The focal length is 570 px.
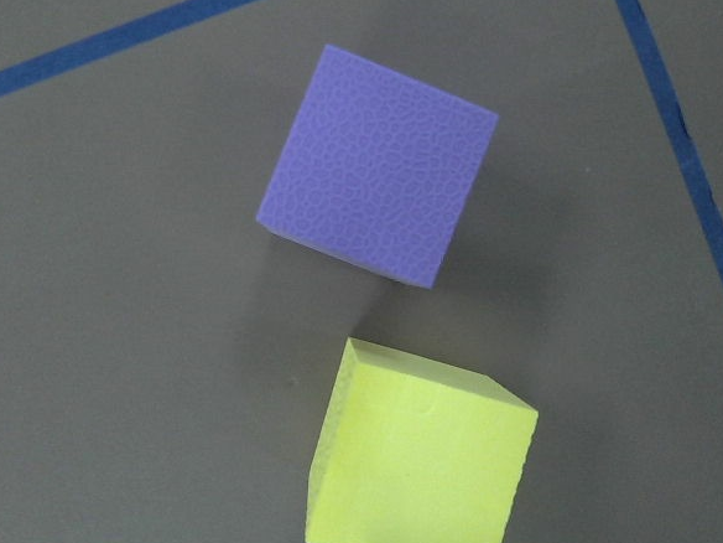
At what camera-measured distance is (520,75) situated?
0.248 metres

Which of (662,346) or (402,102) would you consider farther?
(662,346)

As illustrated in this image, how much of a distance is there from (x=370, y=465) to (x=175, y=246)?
0.122 meters

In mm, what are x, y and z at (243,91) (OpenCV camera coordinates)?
(-49, -75, 241)

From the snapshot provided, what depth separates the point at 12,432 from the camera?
9.33 inches

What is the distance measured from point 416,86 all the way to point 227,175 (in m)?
0.095

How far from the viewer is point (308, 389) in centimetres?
24.4

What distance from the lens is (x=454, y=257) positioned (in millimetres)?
247

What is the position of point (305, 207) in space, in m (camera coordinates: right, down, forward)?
(-0.018, -0.020, 0.182)

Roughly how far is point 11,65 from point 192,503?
196 mm

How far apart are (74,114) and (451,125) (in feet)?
0.513

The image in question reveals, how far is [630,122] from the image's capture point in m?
0.251

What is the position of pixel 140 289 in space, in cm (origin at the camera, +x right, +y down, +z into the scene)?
(-9.2, 0.7, 23.9)

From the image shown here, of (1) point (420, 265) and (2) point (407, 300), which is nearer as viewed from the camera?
(1) point (420, 265)

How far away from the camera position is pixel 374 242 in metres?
0.183

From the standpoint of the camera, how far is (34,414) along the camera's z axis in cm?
23.7

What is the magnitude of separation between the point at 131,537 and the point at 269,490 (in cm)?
6.1

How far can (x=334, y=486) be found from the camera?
18.3 centimetres

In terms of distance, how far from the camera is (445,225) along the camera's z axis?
18.5cm

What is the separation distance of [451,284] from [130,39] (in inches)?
6.62
